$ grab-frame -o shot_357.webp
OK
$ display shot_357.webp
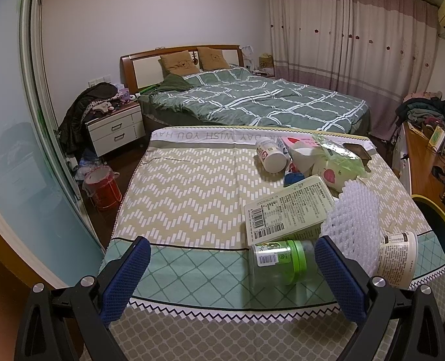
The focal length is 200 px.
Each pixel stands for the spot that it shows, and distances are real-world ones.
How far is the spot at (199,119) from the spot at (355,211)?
In the real scene, the spot at (199,119) and the spot at (355,211) are separated by 1.22 m, point to point.

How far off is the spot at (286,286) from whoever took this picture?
The spot at (286,286) appears at a camera distance of 0.21 m.

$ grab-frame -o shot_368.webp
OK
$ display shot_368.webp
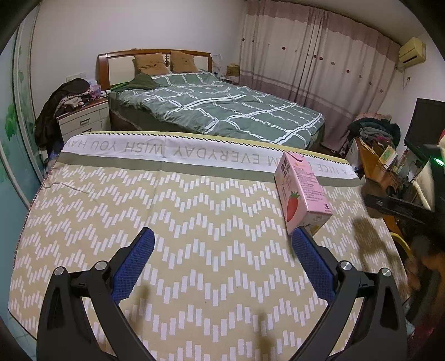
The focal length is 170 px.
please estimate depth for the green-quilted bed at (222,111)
The camera depth at the green-quilted bed at (222,111) is 1.01 m.

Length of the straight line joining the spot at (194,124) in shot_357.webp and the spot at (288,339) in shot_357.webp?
A string stretched from the spot at (194,124) in shot_357.webp to the spot at (288,339) in shot_357.webp would measure 1.34 m.

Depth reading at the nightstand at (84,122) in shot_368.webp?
From the lens, the nightstand at (84,122) in shot_368.webp is about 1.20 m away.

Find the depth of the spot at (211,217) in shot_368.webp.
Along the camera's viewing axis, the spot at (211,217) in shot_368.webp is 0.19 m out.

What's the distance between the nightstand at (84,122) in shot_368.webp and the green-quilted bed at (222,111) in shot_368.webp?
The nightstand at (84,122) in shot_368.webp and the green-quilted bed at (222,111) in shot_368.webp are 1.37 m apart.

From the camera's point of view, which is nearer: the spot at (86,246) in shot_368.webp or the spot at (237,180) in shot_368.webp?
Of the spot at (86,246) in shot_368.webp and the spot at (237,180) in shot_368.webp, the camera is closer to the spot at (86,246) in shot_368.webp.

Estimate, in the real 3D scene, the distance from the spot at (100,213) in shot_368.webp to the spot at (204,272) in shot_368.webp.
A straight line from the spot at (100,213) in shot_368.webp to the spot at (204,272) in shot_368.webp would be 0.14 m long.

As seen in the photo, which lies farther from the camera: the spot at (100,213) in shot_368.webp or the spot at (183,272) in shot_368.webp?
Between the spot at (100,213) in shot_368.webp and the spot at (183,272) in shot_368.webp, the more distant from the lens is the spot at (100,213) in shot_368.webp.

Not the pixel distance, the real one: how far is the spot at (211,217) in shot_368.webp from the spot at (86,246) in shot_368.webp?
As the crow flies, the spot at (211,217) in shot_368.webp to the spot at (86,246) in shot_368.webp is 0.15 m.

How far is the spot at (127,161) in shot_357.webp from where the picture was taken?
Along the camera's viewing axis, the spot at (127,161) in shot_357.webp is 1.82 m out.

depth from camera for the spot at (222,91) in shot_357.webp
The range from the camera to the spot at (222,91) in shot_357.webp is 1.65 m.

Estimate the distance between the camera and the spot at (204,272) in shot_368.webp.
The spot at (204,272) in shot_368.webp appears at a camera distance of 0.14 m.

